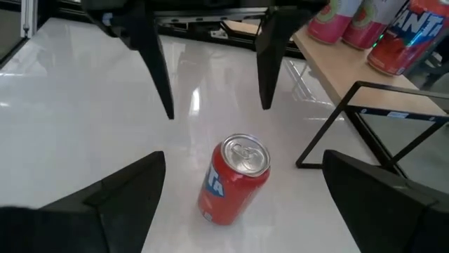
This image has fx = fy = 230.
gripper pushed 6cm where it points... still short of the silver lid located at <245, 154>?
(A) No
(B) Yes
(B)
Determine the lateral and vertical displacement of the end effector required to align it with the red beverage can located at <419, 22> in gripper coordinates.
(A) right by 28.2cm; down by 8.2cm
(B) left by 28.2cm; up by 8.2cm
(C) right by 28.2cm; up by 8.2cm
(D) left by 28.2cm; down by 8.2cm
(C)
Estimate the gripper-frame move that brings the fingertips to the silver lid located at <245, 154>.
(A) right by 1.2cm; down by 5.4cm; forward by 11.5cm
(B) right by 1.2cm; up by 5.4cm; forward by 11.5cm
(A)
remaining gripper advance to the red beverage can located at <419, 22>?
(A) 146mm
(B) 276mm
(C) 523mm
(B)
